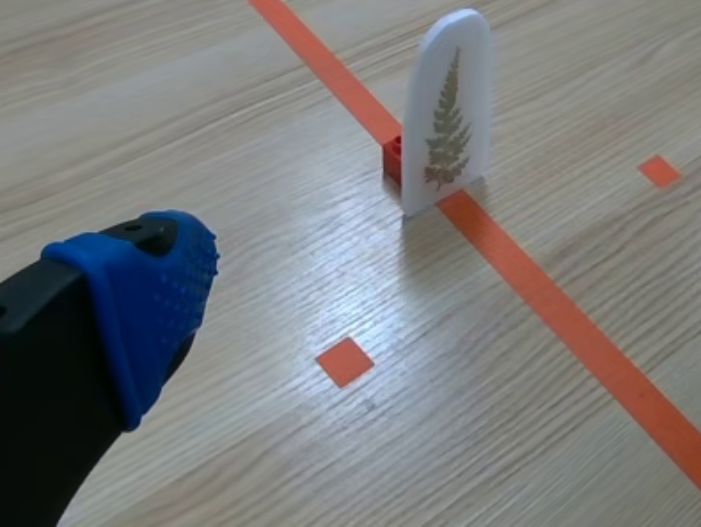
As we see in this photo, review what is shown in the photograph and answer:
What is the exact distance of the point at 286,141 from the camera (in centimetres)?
40.6

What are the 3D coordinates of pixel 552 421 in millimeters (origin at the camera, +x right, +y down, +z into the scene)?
(91, 71, 312)

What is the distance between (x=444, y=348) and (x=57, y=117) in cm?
26.6

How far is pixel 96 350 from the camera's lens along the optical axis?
9.2 cm

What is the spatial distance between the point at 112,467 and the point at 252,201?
5.84 inches

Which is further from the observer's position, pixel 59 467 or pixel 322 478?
pixel 322 478

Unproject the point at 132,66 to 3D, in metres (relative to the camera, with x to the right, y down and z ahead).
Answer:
(-0.137, -0.124, 0.443)

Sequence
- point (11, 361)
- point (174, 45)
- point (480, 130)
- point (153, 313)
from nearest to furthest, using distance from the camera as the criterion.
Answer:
point (11, 361) → point (153, 313) → point (480, 130) → point (174, 45)

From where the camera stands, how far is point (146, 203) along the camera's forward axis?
385 mm

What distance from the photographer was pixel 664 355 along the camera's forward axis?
32.5cm

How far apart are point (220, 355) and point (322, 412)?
0.056m

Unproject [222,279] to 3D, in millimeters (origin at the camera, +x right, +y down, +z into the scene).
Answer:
(-63, 8, 358)

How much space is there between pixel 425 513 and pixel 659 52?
1.089 ft

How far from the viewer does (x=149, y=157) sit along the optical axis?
0.403 meters

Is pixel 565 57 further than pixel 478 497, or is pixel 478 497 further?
pixel 565 57

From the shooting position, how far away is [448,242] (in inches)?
14.37

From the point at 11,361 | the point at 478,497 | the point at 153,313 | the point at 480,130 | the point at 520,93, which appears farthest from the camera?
the point at 520,93

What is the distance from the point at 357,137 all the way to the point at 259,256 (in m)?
0.095

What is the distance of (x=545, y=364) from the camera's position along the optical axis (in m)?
0.326

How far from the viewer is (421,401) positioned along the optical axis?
31.9 centimetres

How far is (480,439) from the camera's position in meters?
0.309

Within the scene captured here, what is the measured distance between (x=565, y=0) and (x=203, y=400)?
358 millimetres

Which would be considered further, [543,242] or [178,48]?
[178,48]
